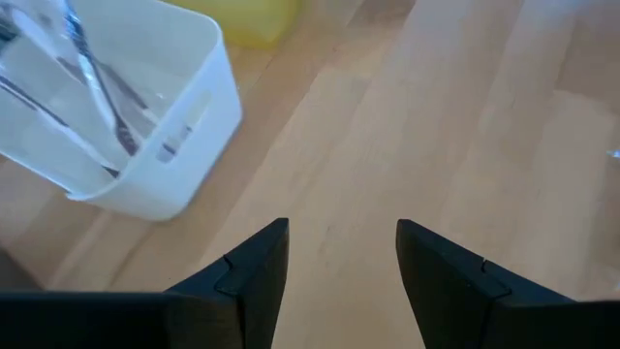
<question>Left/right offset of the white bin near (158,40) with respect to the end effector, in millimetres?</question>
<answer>134mm left</answer>
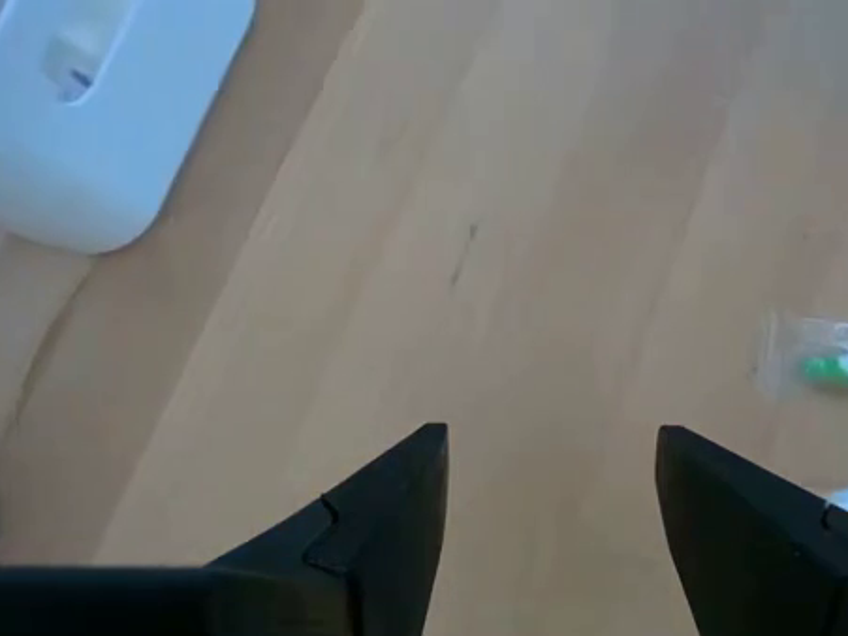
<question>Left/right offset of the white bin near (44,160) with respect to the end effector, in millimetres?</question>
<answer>130mm left</answer>
